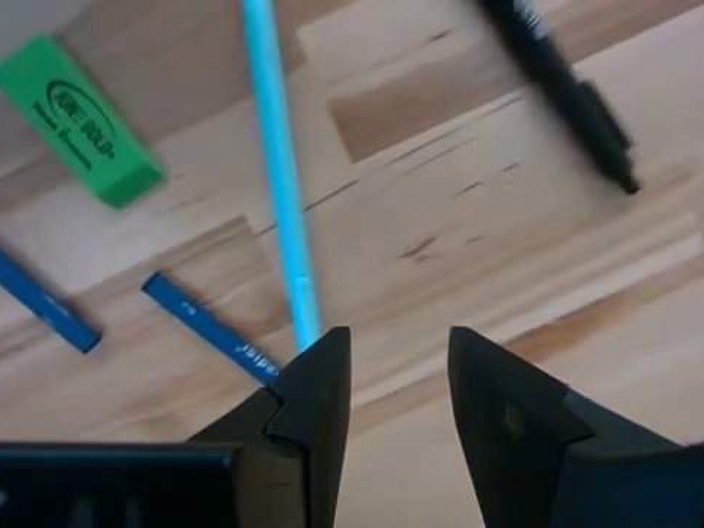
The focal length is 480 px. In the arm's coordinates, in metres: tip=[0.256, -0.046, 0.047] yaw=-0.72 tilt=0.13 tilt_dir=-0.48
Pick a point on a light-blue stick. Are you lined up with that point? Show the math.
Light-blue stick: pixel (299, 257)
Spot straight below the gripper: (369, 266)
Error right in the picture: about -0.024 m
Error up in the picture: about 0.005 m
Picture right, in the arm's axes = (cos(yaw), sin(yaw)) = (cos(-0.72), sin(-0.72)) = (0.752, -0.659)
Picture up, in the arm's axes = (-sin(yaw), cos(yaw)) = (0.659, 0.752)
Move = error right * picture right + error up * picture up = -0.024 * (0.752, -0.659) + 0.005 * (0.659, 0.752) = (-0.015, 0.020) m
Goal = tip + move = (0.256, -0.046) + (-0.015, 0.020) = (0.241, -0.026) m
Length of the move = sqrt((-0.015)^2 + 0.020^2) = 0.025 m
Lined up (within 0.02 m)? 0.025 >= 0.02, so no
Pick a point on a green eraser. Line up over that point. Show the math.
Green eraser: pixel (40, 75)
Spot straight below the gripper: (369, 266)
Error right in the picture: about -0.095 m
Error up in the picture: about 0.063 m
Picture right, in the arm's axes = (cos(yaw), sin(yaw)) = (cos(-0.72), sin(-0.72)) = (0.752, -0.659)
Picture up, in the arm's axes = (-sin(yaw), cos(yaw)) = (0.659, 0.752)
Move = error right * picture right + error up * picture up = -0.095 * (0.752, -0.659) + 0.063 * (0.659, 0.752) = (-0.030, 0.110) m
Goal = tip + move = (0.256, -0.046) + (-0.030, 0.110) = (0.226, 0.064) m
Length of the move = sqrt((-0.030)^2 + 0.110^2) = 0.114 m
Lined up to begin with (within 0.02 m)? 0.114 >= 0.02, so no
